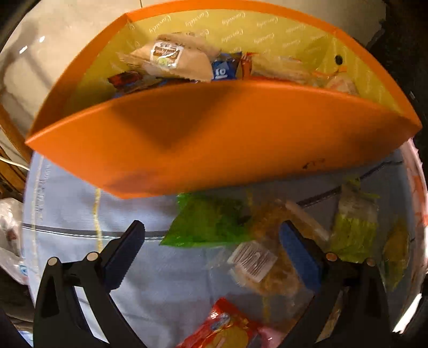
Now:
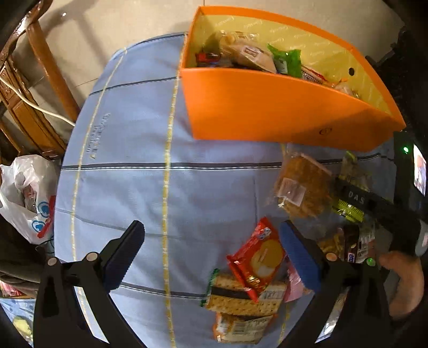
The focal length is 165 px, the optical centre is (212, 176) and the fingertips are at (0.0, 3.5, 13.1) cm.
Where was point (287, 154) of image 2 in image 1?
[254, 203]
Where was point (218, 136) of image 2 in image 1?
[148, 193]
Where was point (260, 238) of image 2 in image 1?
[212, 330]
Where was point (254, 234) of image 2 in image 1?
[205, 323]
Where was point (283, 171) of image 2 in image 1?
[246, 232]
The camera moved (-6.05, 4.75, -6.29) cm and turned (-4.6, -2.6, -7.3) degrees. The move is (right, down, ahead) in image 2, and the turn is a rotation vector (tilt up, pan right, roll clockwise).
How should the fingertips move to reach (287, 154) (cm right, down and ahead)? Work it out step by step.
Same point in image 1: (254, 203)
Lens distortion: too large to triangulate
Depth by eye ≈ 20.4 cm
Right of the camera ≈ 10.2 cm
Down from the camera ≈ -3.1 cm
Offset = (right, down, depth) − fingertips = (10.2, -3.1, 20.4) − (0.0, 3.5, 13.1) = (10.2, -6.6, 7.3) cm
Between the fingers? no
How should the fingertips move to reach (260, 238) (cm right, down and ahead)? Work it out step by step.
Same point in image 1: (212, 330)
Lens distortion: too large to triangulate
Depth by eye ≈ 16.3 cm
Right of the camera ≈ 5.2 cm
Down from the camera ≈ 6.7 cm
Offset = (right, down, depth) − fingertips = (5.2, 6.7, 16.3) − (0.0, 3.5, 13.1) = (5.2, 3.2, 3.2) cm
Between the fingers? no
